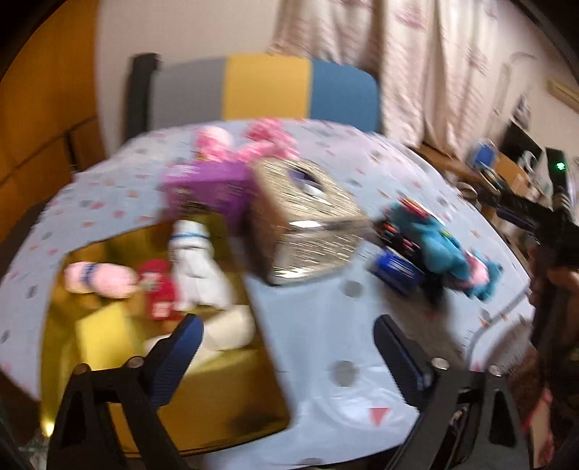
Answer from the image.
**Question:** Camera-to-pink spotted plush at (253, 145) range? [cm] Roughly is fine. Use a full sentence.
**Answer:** From the viewpoint of this photo, the pink spotted plush at (253, 145) is 39 centimetres away.

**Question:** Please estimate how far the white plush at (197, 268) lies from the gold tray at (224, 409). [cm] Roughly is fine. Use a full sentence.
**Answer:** The gold tray at (224, 409) lies at a distance from the white plush at (197, 268) of about 16 centimetres.

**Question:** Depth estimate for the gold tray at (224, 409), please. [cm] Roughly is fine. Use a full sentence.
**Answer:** Looking through the camera, the gold tray at (224, 409) is about 17 centimetres away.

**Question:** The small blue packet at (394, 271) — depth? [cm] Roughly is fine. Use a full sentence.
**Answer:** The small blue packet at (394, 271) is at a depth of 30 centimetres.

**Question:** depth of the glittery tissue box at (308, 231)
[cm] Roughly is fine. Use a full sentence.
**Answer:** The z-distance from the camera to the glittery tissue box at (308, 231) is 22 centimetres.

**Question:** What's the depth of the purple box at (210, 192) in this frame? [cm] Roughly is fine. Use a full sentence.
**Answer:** The camera is separated from the purple box at (210, 192) by 27 centimetres.

